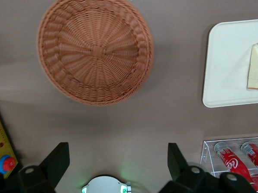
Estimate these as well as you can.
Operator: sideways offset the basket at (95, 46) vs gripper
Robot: Approximately 3.4 inches left.
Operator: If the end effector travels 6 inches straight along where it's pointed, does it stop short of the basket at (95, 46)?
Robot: Yep.
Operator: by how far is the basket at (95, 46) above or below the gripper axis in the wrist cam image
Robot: Approximately 4.9 inches up.
